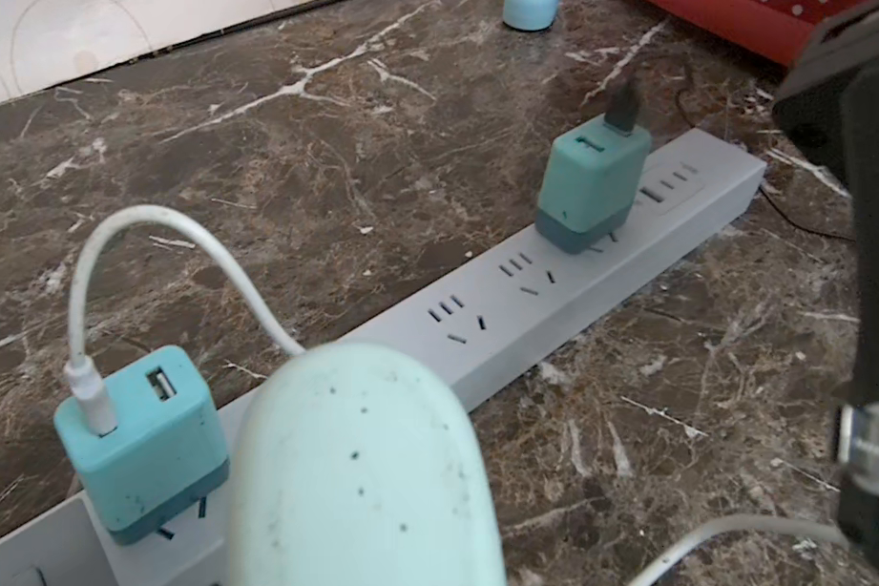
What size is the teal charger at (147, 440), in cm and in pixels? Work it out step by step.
Actual span ≈ 4.8 cm
Opposite edges: (113, 374), (183, 511)
Span in pixels = sqrt((183 - 113)^2 + (511 - 374)^2) = 154 px
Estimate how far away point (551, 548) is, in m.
0.231
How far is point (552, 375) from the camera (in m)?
0.283
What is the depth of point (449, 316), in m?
0.264
